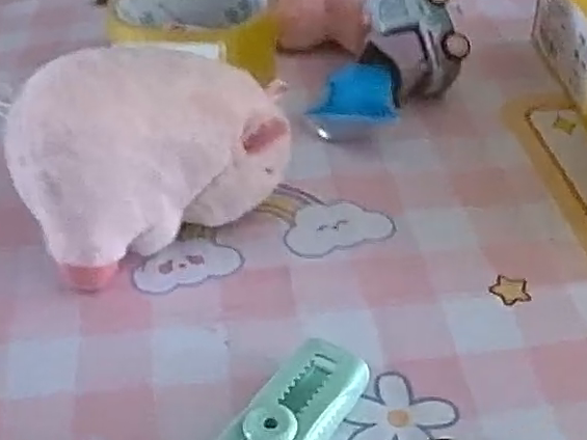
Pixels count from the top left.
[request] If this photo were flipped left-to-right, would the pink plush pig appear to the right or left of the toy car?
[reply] right
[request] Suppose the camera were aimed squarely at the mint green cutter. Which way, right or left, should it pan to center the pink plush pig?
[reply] left
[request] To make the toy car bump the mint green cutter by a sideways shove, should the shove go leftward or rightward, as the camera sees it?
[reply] leftward
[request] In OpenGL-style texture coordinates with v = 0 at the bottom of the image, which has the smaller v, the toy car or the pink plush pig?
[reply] the pink plush pig
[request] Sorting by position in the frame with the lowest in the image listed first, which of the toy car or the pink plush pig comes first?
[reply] the pink plush pig
